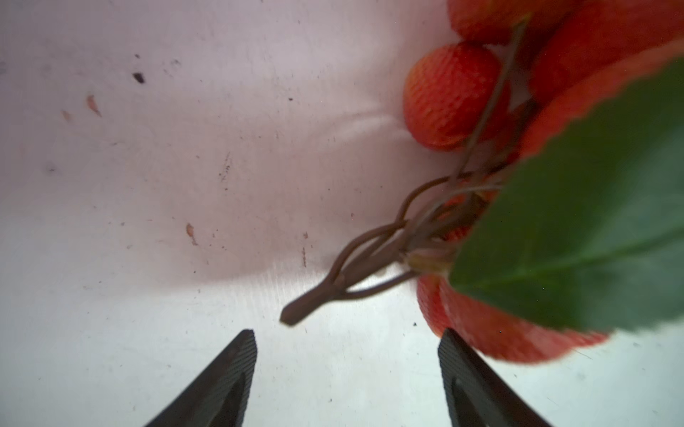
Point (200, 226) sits 0.117 meters from the camera.
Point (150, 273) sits 0.122 meters from the camera.
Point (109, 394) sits 0.140 meters from the camera.
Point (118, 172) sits 0.109 meters from the camera.
